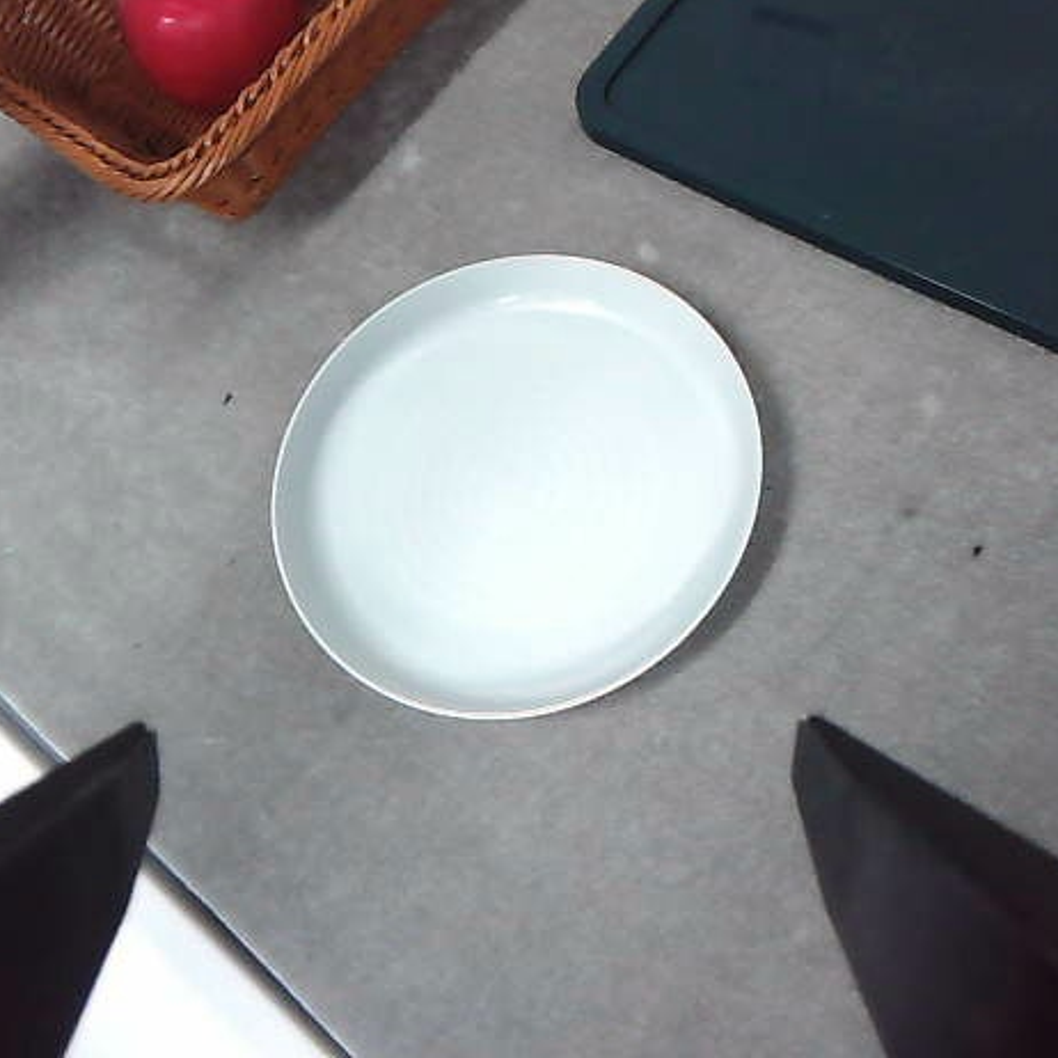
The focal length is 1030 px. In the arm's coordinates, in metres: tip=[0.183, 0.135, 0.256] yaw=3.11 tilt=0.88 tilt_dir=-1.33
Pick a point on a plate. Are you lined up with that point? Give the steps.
Plate: at (516, 482)
Where the gripper would land if it went straight down: (700, 924)
Error right in the picture ≈ -0.054 m
Error up in the picture ≈ 0.156 m
Picture right, in the arm's axes = (cos(yaw), sin(yaw)) = (cos(3.11), sin(3.11)) = (-1.000, 0.032)
Picture up, in the arm's axes = (-sin(yaw), cos(yaw)) = (-0.032, -1.000)
Move = error right × picture right + error up × picture up = -0.054 × (-1.000, 0.032) + 0.156 × (-0.032, -1.000) = (0.049, -0.158) m
New position = tip + move = (0.183, 0.135) + (0.049, -0.158) = (0.232, -0.023) m
Length of the move = √(0.049² + (-0.158)²) = 0.165 m
Lined up (within 0.02 m)? 0.165 ≥ 0.02, so no
